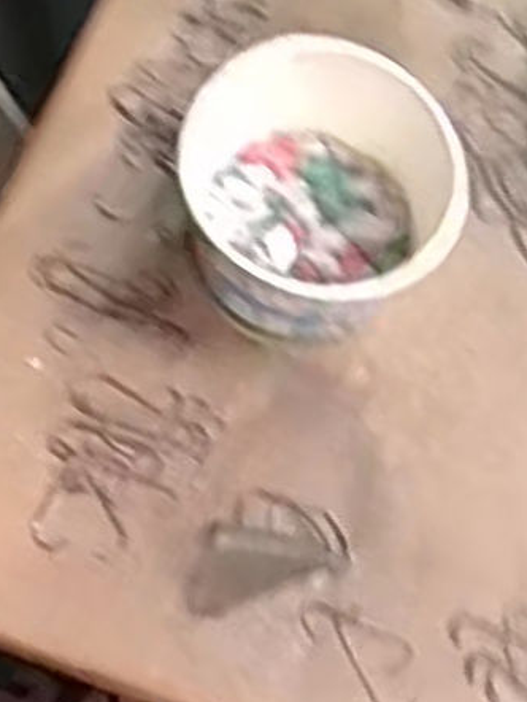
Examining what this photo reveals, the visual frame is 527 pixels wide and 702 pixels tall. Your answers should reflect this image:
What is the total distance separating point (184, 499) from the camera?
442 millimetres

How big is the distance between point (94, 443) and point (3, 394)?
3.8 centimetres

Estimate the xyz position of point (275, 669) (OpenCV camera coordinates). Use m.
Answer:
(0.004, 0.109, 0.426)

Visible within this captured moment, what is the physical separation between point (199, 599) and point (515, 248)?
18.4cm

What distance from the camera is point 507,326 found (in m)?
0.475

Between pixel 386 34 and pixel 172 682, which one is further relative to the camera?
pixel 386 34

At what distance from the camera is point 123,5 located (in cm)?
50.6

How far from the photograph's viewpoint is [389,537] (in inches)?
17.44

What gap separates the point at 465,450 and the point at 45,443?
0.154 meters

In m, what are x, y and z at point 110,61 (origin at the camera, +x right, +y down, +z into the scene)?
(-0.063, -0.119, 0.497)

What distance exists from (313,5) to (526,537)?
0.236 m

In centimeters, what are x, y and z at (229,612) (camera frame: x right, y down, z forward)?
(-1.2, 9.1, 43.1)

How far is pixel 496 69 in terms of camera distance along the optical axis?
512 mm

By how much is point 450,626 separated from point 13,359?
0.183 m

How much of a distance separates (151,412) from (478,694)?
5.92 inches

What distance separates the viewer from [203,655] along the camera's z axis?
0.426 m

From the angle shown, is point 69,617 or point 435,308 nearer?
point 69,617

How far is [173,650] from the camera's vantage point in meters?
0.427

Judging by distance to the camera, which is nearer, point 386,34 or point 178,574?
point 178,574

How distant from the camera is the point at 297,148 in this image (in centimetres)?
46.7

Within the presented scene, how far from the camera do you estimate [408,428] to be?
18.02 inches
